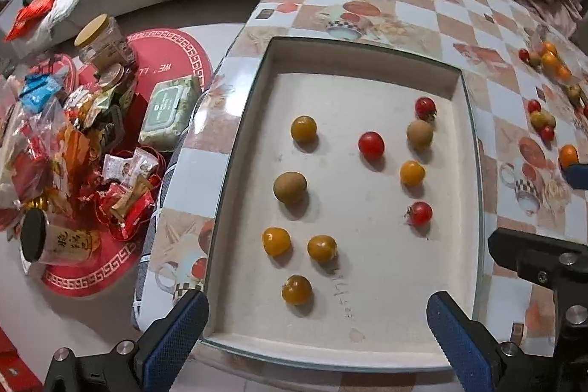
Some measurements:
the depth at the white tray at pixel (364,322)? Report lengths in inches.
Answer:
8 in
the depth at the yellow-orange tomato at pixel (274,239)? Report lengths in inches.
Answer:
8 in
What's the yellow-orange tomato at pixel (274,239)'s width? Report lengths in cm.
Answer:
2 cm
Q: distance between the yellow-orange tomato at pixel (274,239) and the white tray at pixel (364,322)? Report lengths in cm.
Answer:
10 cm
